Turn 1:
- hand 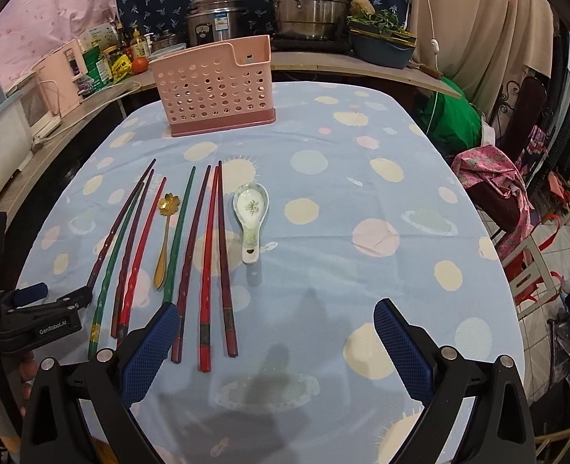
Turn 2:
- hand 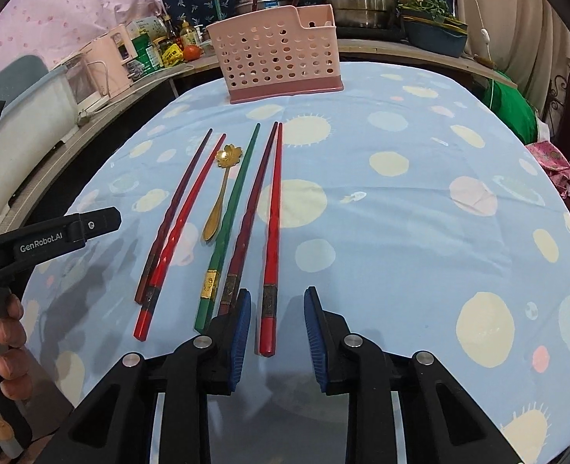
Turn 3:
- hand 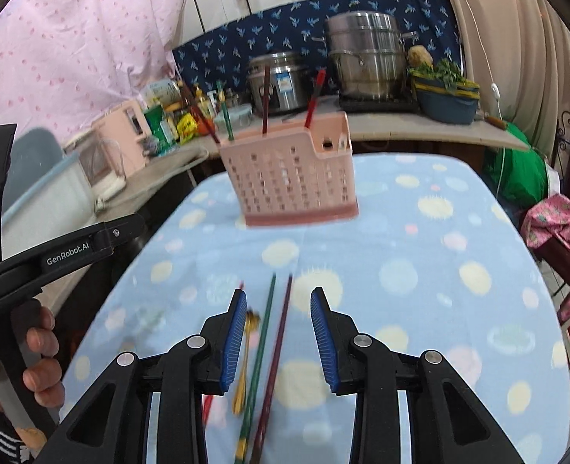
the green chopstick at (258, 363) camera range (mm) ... 213
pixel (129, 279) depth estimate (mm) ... 365
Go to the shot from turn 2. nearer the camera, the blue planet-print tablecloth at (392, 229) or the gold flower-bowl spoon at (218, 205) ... blue planet-print tablecloth
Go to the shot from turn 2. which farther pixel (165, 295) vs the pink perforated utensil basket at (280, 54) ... pink perforated utensil basket at (280, 54)
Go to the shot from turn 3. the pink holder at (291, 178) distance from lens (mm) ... 325
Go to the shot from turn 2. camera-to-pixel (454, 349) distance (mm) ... 92
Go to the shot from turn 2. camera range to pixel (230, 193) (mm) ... 198
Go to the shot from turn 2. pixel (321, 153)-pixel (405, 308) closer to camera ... pixel (405, 308)
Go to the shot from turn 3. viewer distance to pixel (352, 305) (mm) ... 242
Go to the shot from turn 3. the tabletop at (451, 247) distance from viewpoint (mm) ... 260
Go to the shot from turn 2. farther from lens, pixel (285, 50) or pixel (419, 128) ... pixel (285, 50)
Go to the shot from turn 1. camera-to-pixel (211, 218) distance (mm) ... 244
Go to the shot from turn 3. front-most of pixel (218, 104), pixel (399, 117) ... pixel (399, 117)
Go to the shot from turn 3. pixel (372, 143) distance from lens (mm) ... 600
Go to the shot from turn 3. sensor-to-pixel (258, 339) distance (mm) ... 236
